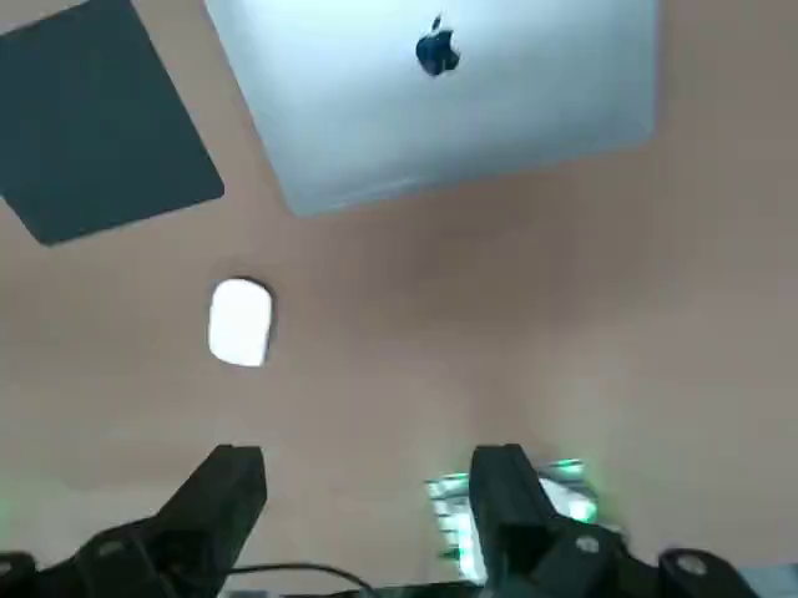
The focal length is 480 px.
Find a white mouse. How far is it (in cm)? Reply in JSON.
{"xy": [241, 320], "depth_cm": 48.8}
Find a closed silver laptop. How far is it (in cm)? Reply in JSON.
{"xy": [438, 92], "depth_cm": 36.3}
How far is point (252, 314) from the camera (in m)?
0.483
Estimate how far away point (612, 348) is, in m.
0.498
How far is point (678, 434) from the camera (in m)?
0.562
